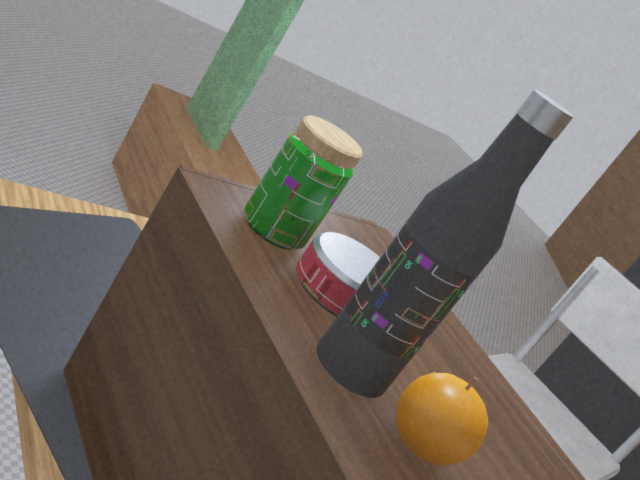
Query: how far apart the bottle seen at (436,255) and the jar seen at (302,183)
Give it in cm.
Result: 16.9 cm
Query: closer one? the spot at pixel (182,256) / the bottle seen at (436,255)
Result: The bottle seen at (436,255)
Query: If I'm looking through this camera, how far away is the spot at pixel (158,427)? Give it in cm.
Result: 60.9 cm
